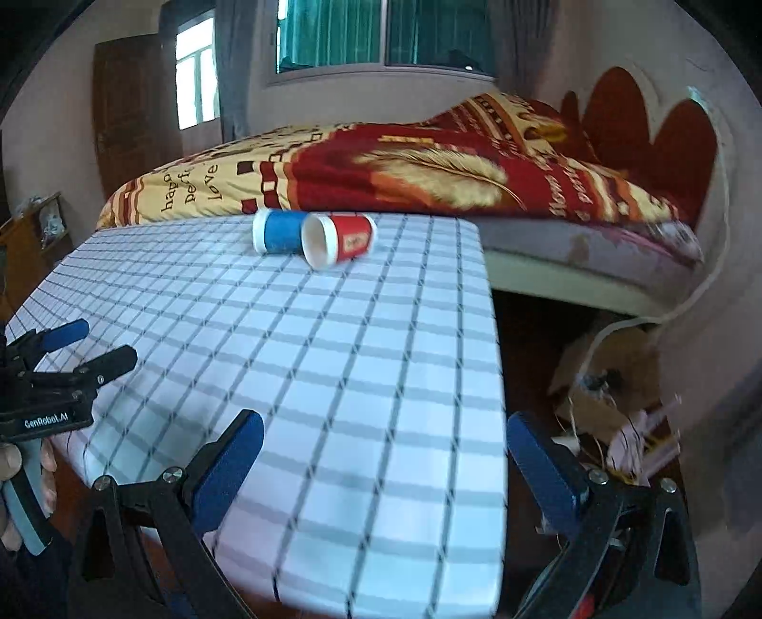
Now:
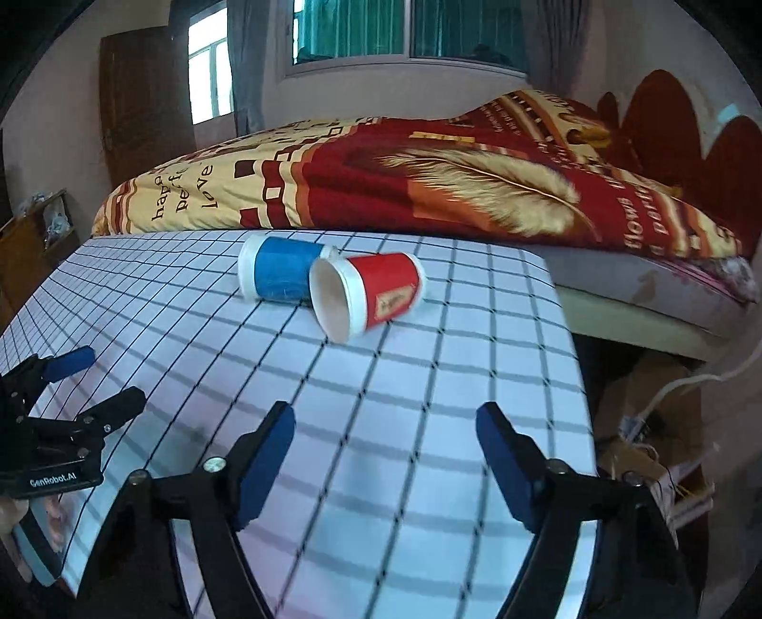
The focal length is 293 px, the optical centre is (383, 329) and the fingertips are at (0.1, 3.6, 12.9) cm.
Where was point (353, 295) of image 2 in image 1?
[329, 236]
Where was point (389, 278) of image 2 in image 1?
[353, 225]
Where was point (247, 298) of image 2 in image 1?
[257, 251]
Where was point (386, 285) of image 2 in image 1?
[351, 229]
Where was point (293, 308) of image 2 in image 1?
[289, 257]
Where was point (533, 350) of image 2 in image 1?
[452, 291]
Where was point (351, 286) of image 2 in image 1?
[328, 230]
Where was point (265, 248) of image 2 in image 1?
[271, 217]
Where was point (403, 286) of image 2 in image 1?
[362, 232]
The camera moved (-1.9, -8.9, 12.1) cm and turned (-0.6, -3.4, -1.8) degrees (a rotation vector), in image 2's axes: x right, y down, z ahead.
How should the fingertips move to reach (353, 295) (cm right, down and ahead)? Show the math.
In image 1: (329, 236)
Lens distortion: too large to triangulate
Estimated depth ≈ 20.3 cm
Right of the camera = (x - centre x) · depth / focal length = (353 - 383) · 20.3 / 293 = -2.1 cm
Down from the camera = (y - centre y) · depth / focal length = (295 - 329) · 20.3 / 293 = -2.4 cm
From the fingertips = (right, down, depth) - fingertips = (-2.1, -2.4, 20.3) - (0.1, 3.6, 12.9) = (-2.2, -6.0, 7.4) cm
Is that point where the fingertips would close? no
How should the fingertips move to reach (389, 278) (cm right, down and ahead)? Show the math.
In image 1: (353, 225)
Lens distortion: too large to triangulate
Estimated depth ≈ 22.5 cm
Right of the camera = (x - centre x) · depth / focal length = (389 - 383) · 22.5 / 293 = 0.5 cm
Down from the camera = (y - centre y) · depth / focal length = (278 - 329) · 22.5 / 293 = -3.9 cm
From the fingertips = (right, down, depth) - fingertips = (0.5, -3.9, 22.5) - (0.1, 3.6, 12.9) = (0.4, -7.5, 9.6) cm
Is that point where the fingertips would close? no
